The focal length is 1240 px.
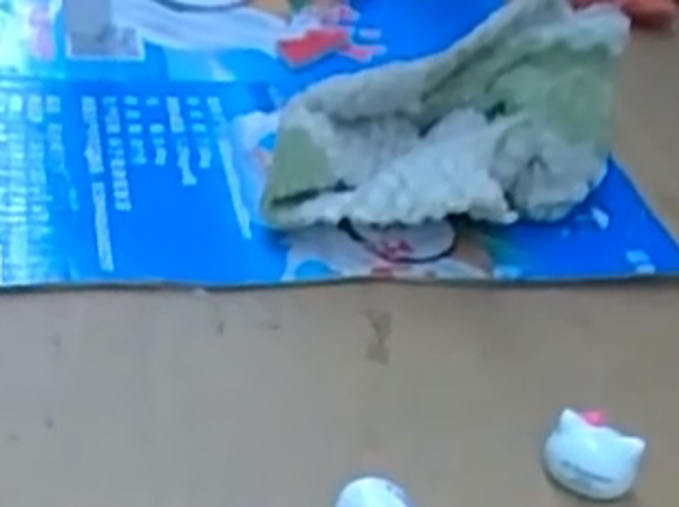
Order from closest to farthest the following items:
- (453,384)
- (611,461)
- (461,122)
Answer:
1. (611,461)
2. (453,384)
3. (461,122)

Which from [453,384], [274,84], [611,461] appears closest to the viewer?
[611,461]

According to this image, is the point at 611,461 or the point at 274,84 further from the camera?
the point at 274,84

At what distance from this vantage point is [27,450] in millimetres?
356

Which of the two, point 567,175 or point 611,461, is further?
point 567,175

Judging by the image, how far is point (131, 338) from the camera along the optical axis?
398mm

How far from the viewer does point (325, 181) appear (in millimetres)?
455

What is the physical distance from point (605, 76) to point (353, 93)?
9.4 centimetres

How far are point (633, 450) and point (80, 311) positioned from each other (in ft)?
0.58

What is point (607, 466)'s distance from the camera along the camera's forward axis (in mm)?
367

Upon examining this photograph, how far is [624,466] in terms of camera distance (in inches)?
14.44

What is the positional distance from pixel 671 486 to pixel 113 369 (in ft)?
0.56

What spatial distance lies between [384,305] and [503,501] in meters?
0.09

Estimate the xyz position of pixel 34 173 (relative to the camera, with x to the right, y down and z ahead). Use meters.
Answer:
(-0.116, -0.031, 0.466)

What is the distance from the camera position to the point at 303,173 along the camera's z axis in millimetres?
448

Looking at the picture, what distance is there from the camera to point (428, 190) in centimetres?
42.9

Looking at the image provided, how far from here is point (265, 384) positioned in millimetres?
394

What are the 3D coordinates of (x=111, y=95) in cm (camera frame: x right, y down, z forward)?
(-9.5, -6.6, 51.5)

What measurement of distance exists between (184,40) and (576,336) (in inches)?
9.63

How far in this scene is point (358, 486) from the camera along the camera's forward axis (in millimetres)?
336

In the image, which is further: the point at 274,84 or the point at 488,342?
the point at 274,84

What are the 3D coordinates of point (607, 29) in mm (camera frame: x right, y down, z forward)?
(96, -81, 476)

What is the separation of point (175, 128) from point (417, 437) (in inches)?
7.28
